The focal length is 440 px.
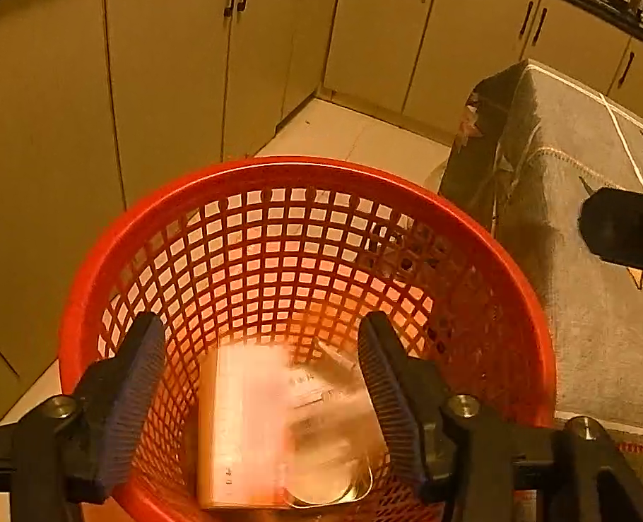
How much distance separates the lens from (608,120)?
1.413 feet

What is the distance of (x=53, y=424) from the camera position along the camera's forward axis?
0.218ft

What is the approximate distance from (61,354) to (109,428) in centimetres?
8.1

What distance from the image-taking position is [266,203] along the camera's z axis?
240 mm

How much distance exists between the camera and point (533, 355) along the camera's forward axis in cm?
17.4

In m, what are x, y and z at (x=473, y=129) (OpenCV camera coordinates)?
(0.248, -0.202, 0.646)

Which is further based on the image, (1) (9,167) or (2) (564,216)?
(1) (9,167)

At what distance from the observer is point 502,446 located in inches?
2.77

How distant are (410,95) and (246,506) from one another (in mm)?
1622

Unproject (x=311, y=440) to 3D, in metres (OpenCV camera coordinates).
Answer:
(-0.003, 0.110, 0.249)

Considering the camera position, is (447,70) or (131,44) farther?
(447,70)

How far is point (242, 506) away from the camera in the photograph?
21.9 centimetres

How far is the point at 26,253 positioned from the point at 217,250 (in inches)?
21.30

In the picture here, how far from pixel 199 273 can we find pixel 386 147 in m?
1.444

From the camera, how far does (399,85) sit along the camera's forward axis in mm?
1575

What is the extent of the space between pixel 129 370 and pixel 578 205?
0.299 m

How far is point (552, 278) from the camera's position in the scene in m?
0.217

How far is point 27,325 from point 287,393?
0.647m

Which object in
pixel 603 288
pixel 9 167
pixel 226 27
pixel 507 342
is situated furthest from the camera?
pixel 226 27

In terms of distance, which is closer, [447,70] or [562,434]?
[562,434]

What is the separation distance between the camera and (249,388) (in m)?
0.254

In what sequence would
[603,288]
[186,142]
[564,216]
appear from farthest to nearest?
1. [186,142]
2. [564,216]
3. [603,288]

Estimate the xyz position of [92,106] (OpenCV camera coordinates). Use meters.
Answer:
(-0.363, -0.243, 0.592)
